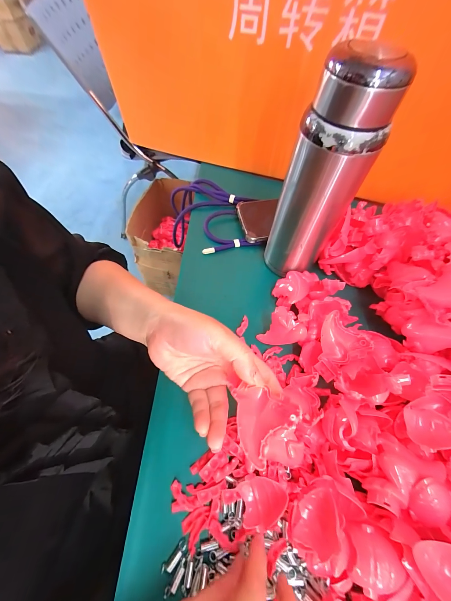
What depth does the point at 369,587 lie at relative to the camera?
0.171 metres

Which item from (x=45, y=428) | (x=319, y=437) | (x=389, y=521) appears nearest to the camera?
(x=45, y=428)

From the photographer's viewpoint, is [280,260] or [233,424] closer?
[233,424]

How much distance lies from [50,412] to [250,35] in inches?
20.24

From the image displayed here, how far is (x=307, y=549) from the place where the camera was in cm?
18.5

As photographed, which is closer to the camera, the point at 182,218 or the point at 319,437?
the point at 319,437

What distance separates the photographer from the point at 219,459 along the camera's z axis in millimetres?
233

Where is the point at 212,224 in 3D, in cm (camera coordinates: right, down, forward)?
(-2.4, -14.1, 43.5)

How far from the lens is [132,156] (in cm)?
96.5

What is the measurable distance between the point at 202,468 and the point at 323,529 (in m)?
0.114

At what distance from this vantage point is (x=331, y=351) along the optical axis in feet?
0.928

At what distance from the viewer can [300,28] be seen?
0.319m

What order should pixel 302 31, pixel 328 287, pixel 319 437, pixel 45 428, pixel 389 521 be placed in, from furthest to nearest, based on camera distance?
pixel 302 31 → pixel 328 287 → pixel 319 437 → pixel 389 521 → pixel 45 428

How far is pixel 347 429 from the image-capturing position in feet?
0.720

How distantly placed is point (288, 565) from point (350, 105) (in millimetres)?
394

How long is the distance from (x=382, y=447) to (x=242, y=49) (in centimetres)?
54.0

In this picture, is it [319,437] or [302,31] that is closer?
[319,437]

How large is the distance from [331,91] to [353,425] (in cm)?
29.4

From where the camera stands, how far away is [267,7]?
0.997 feet

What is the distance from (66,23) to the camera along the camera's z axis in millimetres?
782

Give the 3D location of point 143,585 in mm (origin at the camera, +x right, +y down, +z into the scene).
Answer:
(-71, 247, 197)

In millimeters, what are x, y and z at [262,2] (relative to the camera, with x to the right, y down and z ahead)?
(48, -385, 303)

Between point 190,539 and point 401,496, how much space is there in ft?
0.620
